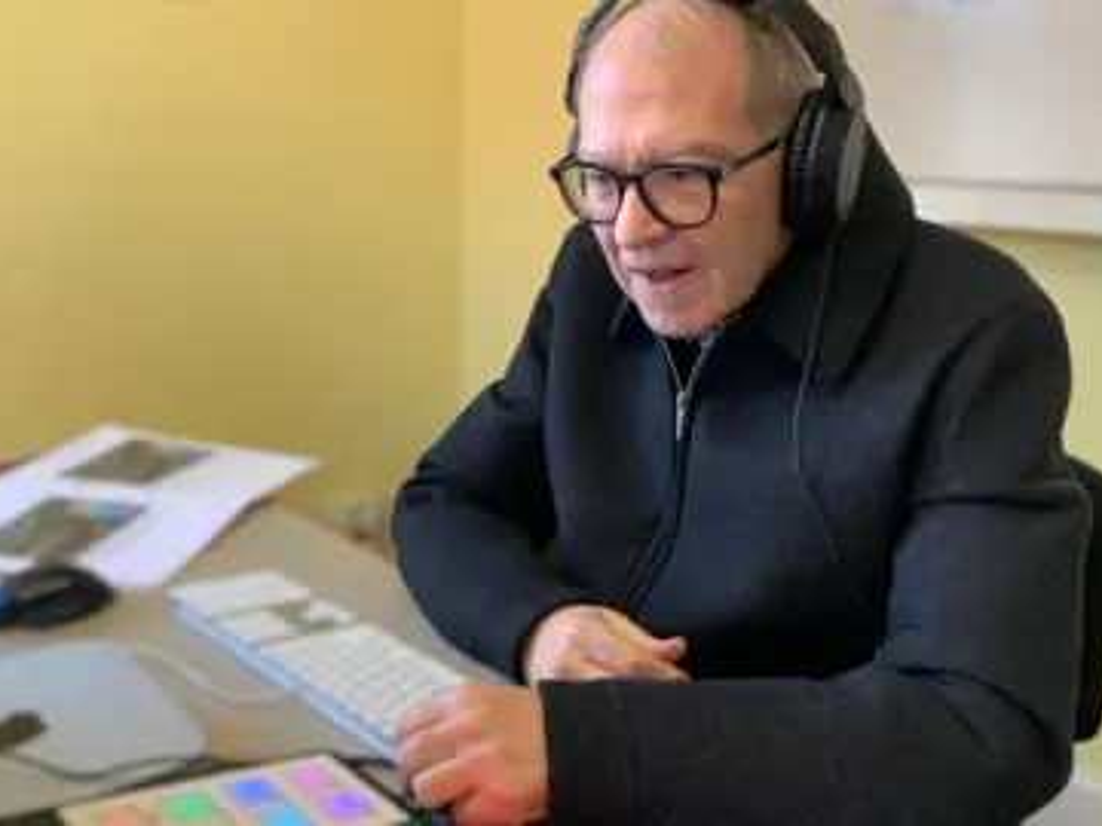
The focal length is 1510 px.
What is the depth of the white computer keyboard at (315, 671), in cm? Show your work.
Opposite edges: (168, 590), (393, 740)
Actual size ≈ 20.8 cm
Size in pixels = √((393 − 168)² + (740 − 590)²) = 270 px
Depth = focal length × actual size / size in pixels = 1510 × 20.8 / 270 = 116.3 cm
